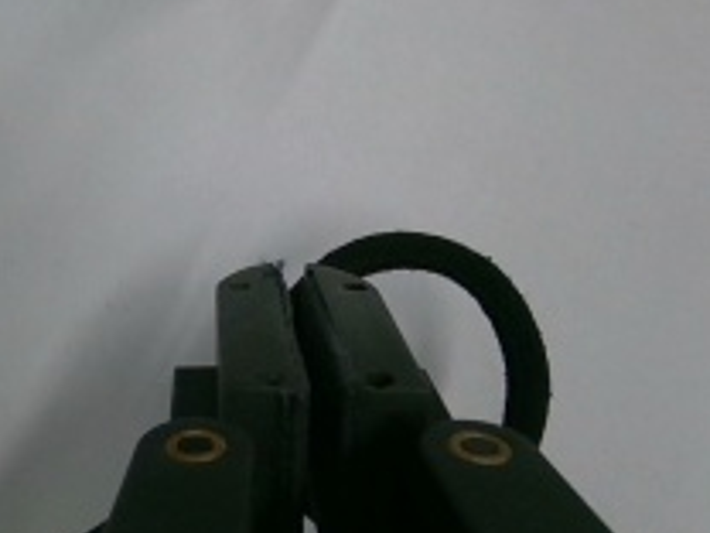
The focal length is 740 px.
Which is farther from the spot the photo was taken from, the spot at x=226, y=90 or the spot at x=571, y=517?
spot at x=226, y=90

Which is farther from the spot the photo was taken from, the spot at x=646, y=380 or the spot at x=128, y=510?
spot at x=646, y=380

Which is farther from the spot the photo was taken from, the spot at x=182, y=189 or the spot at x=602, y=223?
spot at x=602, y=223

